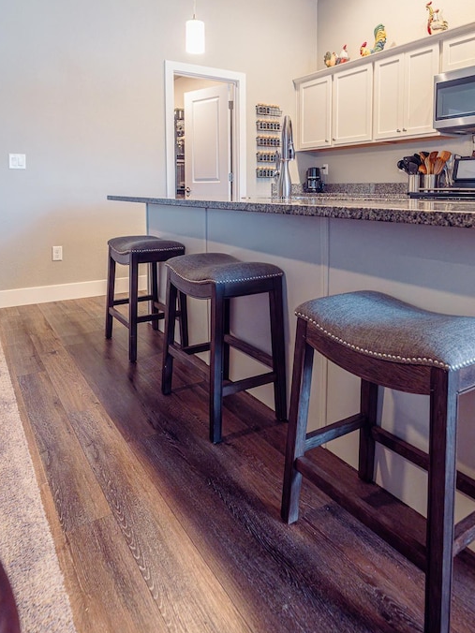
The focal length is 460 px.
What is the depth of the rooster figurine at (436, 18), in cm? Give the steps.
Endpoints: (431, 1), (433, 35)
Real size ≈ 27.7 cm
Apparent size = √((433 − 431)² + (35 − 1)²) = 34 px
Distance = focal length × real size / apparent size = 460 × 27.7 / 34 = 374.8 cm
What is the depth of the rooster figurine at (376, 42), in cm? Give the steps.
Endpoints: (384, 26), (361, 56)
Real size ≈ 35.4 cm
Apparent size = √((384 − 361)² + (56 − 26)²) = 38 px
Distance = focal length × real size / apparent size = 460 × 35.4 / 38 = 428.5 cm
